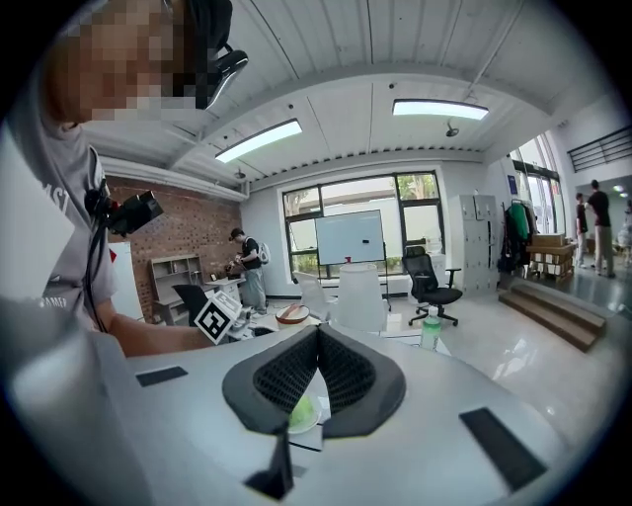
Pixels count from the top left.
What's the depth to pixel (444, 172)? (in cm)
about 198.9 centimetres
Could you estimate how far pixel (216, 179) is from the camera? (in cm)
about 238.9 centimetres
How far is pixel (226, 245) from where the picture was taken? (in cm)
about 268.3 centimetres
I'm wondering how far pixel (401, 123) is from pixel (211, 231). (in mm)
about 3396 millimetres
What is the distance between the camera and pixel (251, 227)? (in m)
about 3.170 metres
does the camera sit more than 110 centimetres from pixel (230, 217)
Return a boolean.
true
